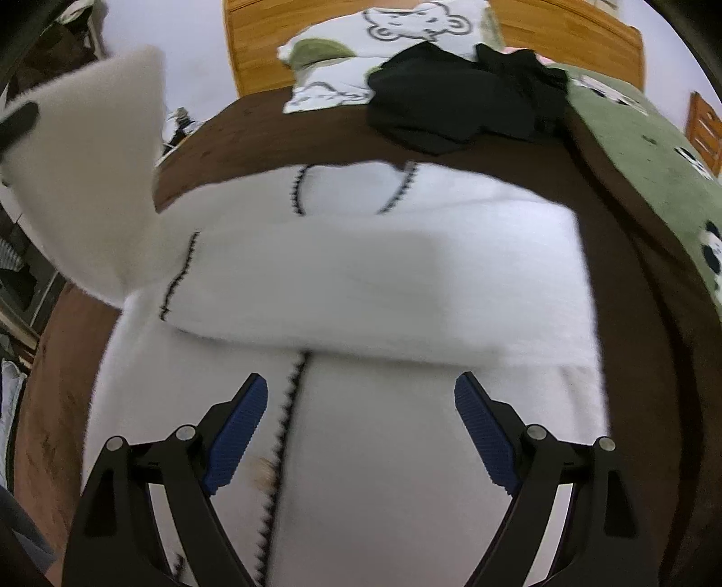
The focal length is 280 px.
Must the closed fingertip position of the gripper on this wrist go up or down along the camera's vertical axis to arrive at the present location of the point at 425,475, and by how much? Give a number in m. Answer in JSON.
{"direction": "down", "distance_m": 0.070}

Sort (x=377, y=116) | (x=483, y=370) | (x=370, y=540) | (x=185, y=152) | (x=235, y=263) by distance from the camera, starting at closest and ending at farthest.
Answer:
(x=370, y=540)
(x=483, y=370)
(x=235, y=263)
(x=377, y=116)
(x=185, y=152)

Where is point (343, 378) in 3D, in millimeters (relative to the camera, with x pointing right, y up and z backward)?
(-12, -53, -184)

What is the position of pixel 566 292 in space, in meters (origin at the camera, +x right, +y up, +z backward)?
(0.179, 0.007, -0.194)

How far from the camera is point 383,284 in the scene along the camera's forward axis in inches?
8.76

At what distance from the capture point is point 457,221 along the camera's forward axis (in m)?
0.24

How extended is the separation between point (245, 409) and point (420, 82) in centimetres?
53.0

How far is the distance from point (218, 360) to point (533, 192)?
1.338 ft

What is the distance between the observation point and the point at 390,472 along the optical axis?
146 mm

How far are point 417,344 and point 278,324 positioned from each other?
108mm

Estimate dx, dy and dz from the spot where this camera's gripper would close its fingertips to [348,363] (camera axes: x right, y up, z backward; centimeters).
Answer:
(-0.9, -0.7, -6.0)

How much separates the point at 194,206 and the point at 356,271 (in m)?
0.26

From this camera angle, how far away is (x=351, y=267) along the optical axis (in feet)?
0.78

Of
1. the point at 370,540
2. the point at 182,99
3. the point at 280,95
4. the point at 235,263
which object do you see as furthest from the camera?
the point at 182,99

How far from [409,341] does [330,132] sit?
42.5 cm

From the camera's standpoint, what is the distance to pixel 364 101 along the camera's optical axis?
1.708 ft

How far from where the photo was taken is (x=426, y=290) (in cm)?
21.4

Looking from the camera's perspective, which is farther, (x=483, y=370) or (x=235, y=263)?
(x=235, y=263)

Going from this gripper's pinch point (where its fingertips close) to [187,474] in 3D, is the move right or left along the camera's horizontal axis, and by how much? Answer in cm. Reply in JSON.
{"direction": "left", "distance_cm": 4.5}

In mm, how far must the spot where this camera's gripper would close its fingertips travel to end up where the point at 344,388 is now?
57

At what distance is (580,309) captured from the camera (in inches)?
7.29

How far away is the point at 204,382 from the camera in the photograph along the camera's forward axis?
0.19m

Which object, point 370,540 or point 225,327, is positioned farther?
point 225,327

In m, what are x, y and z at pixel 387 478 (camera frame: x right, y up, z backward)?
(0.017, -0.108, -0.144)

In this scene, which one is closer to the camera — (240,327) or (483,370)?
(483,370)

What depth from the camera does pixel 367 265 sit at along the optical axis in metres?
0.24

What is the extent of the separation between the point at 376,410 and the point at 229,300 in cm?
16.1
